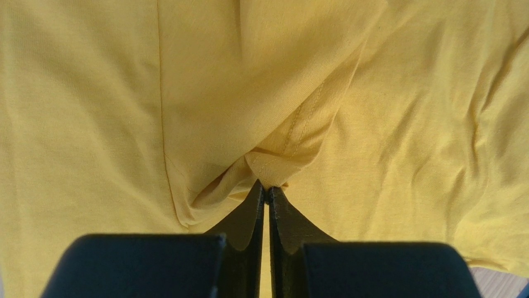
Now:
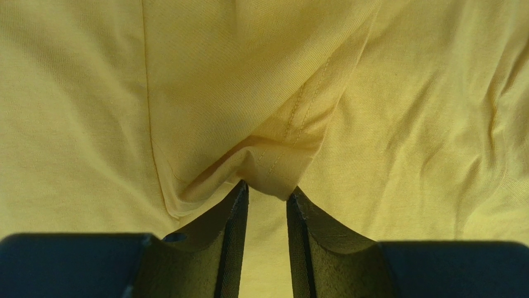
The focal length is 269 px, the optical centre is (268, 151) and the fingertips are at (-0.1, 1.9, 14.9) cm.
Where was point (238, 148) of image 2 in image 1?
[242, 160]
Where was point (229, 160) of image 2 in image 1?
[235, 171]
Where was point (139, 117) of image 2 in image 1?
[153, 134]
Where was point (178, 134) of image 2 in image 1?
[189, 150]
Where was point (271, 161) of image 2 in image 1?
[271, 172]
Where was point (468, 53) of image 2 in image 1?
[449, 75]
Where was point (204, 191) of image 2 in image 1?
[214, 199]
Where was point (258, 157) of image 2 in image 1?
[260, 168]
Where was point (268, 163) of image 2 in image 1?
[268, 174]
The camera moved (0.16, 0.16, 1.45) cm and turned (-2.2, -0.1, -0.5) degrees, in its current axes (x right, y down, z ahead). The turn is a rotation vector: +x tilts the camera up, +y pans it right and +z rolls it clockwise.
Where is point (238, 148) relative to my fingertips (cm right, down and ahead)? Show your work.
Same point in image 1: (242, 160)
Lens distortion: small
Corrected for the turn = (242, 160) rotated by (2.2, 0.1, 0.5) degrees = (242, 149)
Parallax in x = 242 − 238 = 4 px, too small to triangulate
Depth ≈ 14.6 cm
Right of the camera = (x − centre x) × depth ÷ focal length = (238 − 268) × 14.6 ÷ 269 = -1.6 cm
Down from the camera = (y − centre y) × depth ÷ focal length = (148 − 151) × 14.6 ÷ 269 = -0.2 cm
Offset = (right, down, depth) − fingertips = (-1.6, -0.2, 14.6) − (-0.1, 1.9, 14.9) = (-1.5, -2.1, -0.3) cm
Would the fingertips close on that exact spot? maybe
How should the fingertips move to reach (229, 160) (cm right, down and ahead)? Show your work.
Same point in image 1: (235, 171)
Lens distortion: small
Corrected for the turn = (235, 171) rotated by (2.2, 0.1, 0.5) degrees = (235, 160)
Parallax in x = 235 − 229 = 6 px, too small to triangulate
Depth ≈ 14.5 cm
Right of the camera = (x − centre x) × depth ÷ focal length = (229 − 268) × 14.5 ÷ 269 = -2.1 cm
Down from the camera = (y − centre y) × depth ÷ focal length = (160 − 151) × 14.5 ÷ 269 = 0.5 cm
Offset = (right, down, depth) − fingertips = (-2.1, 0.5, 14.5) − (-0.1, 1.9, 14.9) = (-2.0, -1.4, -0.4) cm
Would the fingertips close on that exact spot? maybe
